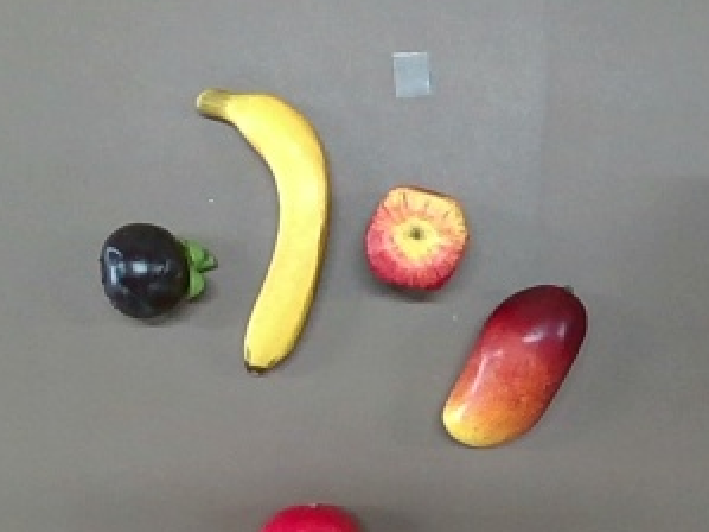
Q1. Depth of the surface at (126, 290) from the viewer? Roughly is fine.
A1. The depth is 59 centimeters.

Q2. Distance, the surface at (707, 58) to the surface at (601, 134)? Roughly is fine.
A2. Estimated: 9 centimeters.

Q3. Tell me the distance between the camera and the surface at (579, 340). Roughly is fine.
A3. Depth: 59 centimeters.

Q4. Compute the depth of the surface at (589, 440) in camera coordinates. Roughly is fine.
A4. Close to 63 centimeters.

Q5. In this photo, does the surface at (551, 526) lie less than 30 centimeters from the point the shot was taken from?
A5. no

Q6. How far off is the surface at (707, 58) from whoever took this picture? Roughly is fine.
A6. Roughly 63 centimeters.

